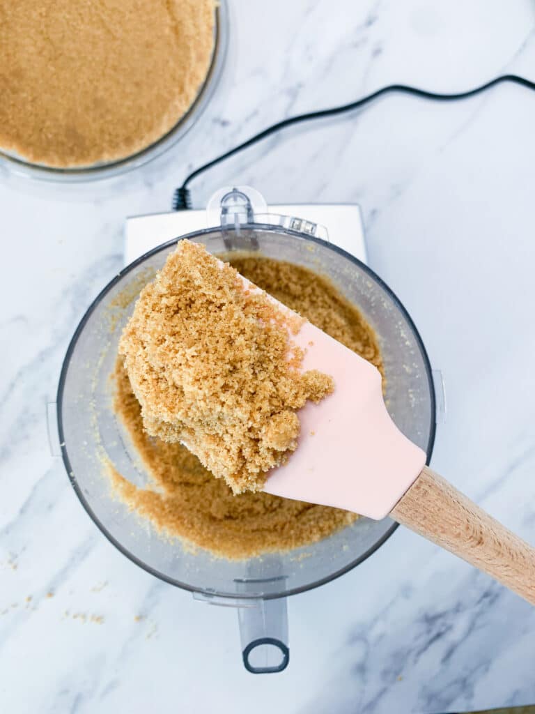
camera to the clear plastic food processor bowl located at x=111, y=441 distance pls
Report lengths in mm. Reply in plain English.
Around 459 mm.
Can you tell how far the pink silicone spatula head located at x=346, y=438 is from the camera (mm)? Reply in plain English.
Around 395 mm.
How far from the camera would you say pixel x=267, y=64 is (mm)? Reply in plain English.
The camera is 507 mm from pixel x=267, y=64.
which is nearer, pixel x=127, y=489 or the clump of crumb mixture on spatula located at x=217, y=366
Reply in plain English.
The clump of crumb mixture on spatula located at x=217, y=366 sits closer.
I need the actual distance from pixel x=291, y=354 to the pink silicone spatula head located at x=346, y=438, not the on-screen one. Report lengths in mm. Reply in plain English.
39 mm
Depth of pixel x=291, y=354 from the viewer (mm)? Reply in plain English.
Looks like 400 mm.
